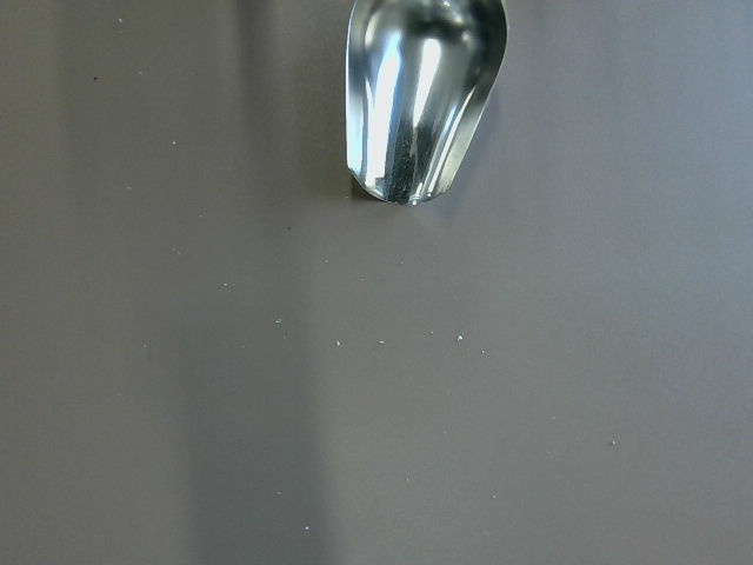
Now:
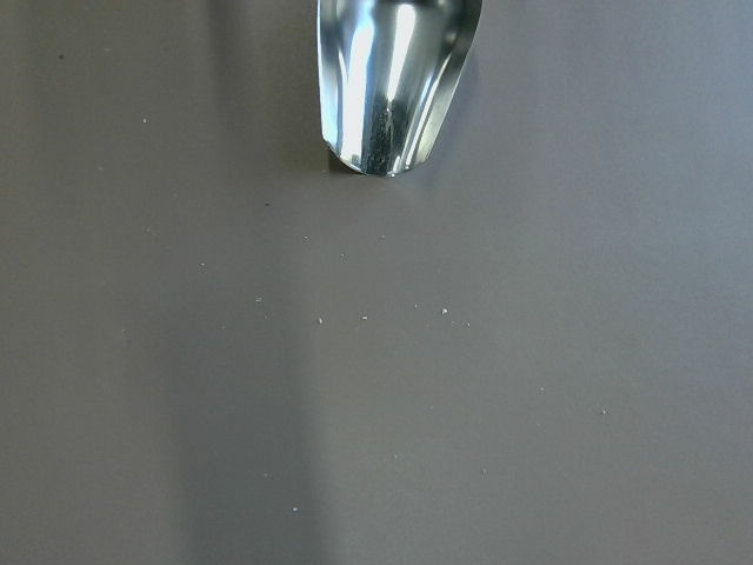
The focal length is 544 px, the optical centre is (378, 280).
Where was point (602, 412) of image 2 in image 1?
[613, 442]
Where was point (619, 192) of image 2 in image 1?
[634, 226]
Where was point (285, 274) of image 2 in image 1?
[305, 296]
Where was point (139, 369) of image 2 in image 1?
[159, 384]
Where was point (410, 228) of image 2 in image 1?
[428, 256]
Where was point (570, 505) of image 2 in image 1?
[578, 533]
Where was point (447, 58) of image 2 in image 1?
[471, 91]
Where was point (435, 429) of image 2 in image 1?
[448, 453]
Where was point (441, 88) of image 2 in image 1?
[464, 121]
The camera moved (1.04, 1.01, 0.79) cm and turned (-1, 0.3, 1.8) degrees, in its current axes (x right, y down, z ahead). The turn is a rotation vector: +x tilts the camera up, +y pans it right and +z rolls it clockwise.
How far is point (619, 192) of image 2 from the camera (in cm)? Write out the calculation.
In image 1: (634, 226)
Lens distortion: small
With the camera's turn undone = (634, 226) rotated by (1, -0.3, -1.8) degrees = (629, 209)
Parallax in y = 209 - 192 = 17 px
Pixels from centre = 209 - 280 = -71 px
Depth = (focal length × move down - pixels from centre × move ahead) / parallax = (544 × 1.01 - (-71) × 0.79) / 17 = (549.44 - (-56.09)) / 17 = 605.53 / 17 = 35.6 cm
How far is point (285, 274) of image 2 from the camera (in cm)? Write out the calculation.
In image 1: (305, 296)
Lens distortion: small
With the camera's turn undone = (305, 296) rotated by (1, -0.3, -1.8) degrees = (303, 289)
Parallax in x = 303 - 285 = 18 px
Pixels from centre = 303 - 378 = -75 px
Depth = (focal length × move right - pixels from centre × move ahead) / parallax = (544 × 1.04 - (-75) × 0.79) / 18 = (565.76 - (-59.25)) / 18 = 625.01 / 18 = 34.7 cm
